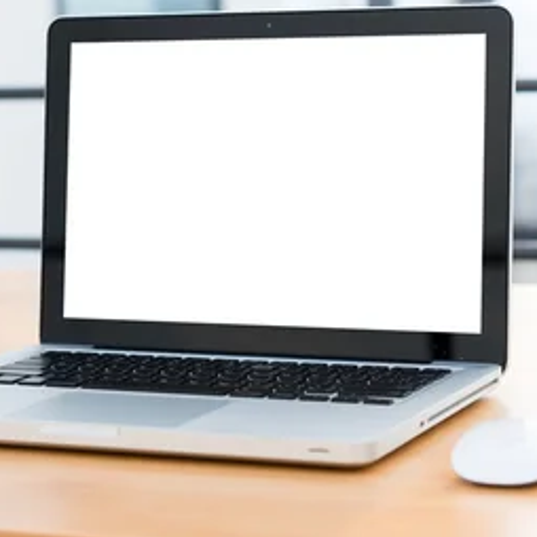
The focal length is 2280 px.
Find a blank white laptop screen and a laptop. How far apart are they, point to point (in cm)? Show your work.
Blank white laptop screen: pixel (280, 182), depth ~ 151.2 cm
Laptop: pixel (254, 242), depth ~ 150.6 cm
Difference in the image plane ~ 4.3 cm
Depth difference = 151.2 - 150.6 = 0.6 cm
Distance = sqrt(difference in the image plane**2 + depth difference**2) = sqrt(4.3**2 + 0.6**2) = 4.3 cm
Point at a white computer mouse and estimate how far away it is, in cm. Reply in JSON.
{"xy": [519, 451], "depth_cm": 124.8}
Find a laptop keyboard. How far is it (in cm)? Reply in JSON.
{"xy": [214, 377], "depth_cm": 141.4}
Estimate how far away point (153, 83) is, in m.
1.56
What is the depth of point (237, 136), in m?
1.53
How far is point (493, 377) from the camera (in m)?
1.41
